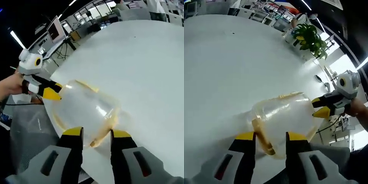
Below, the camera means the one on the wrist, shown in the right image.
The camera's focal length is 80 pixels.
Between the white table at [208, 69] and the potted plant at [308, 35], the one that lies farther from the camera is the potted plant.
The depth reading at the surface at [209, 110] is 5 inches.
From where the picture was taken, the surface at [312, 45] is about 21 inches away.
